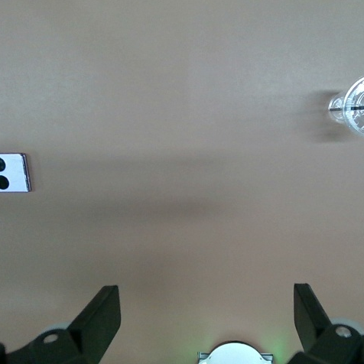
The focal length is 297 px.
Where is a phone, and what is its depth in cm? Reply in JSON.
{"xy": [8, 172], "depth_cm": 62.7}
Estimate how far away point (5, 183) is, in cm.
63.3
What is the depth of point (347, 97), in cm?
46.5
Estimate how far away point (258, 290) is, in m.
0.685
